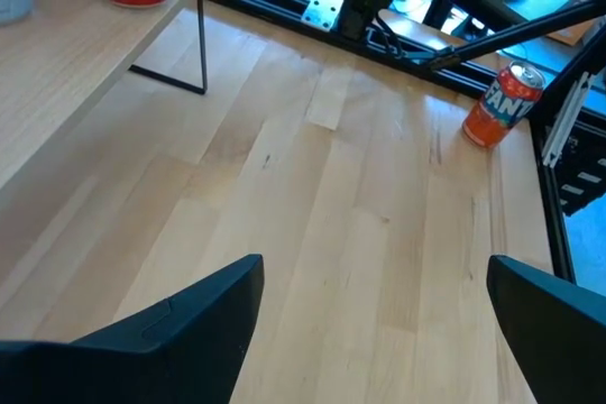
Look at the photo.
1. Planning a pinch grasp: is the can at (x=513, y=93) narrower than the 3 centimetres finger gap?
no
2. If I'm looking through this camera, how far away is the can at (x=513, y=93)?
48.3 centimetres
